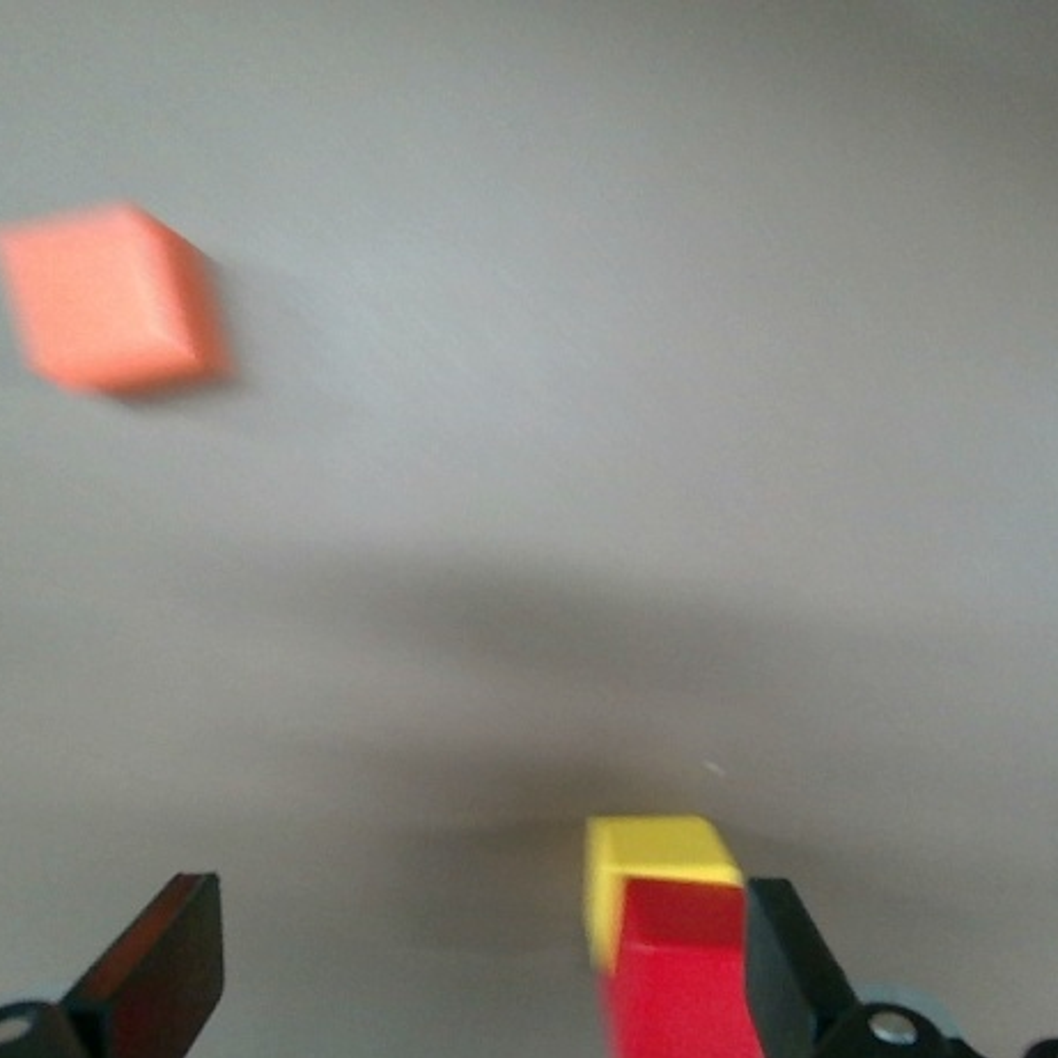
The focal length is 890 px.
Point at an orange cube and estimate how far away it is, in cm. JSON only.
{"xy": [104, 294], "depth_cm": 30.2}
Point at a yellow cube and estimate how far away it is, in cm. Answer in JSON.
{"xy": [655, 864], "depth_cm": 34.0}
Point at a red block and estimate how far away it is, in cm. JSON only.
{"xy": [685, 1004], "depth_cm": 28.0}
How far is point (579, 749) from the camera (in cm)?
38.3
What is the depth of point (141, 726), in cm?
37.0
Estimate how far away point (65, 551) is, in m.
0.359
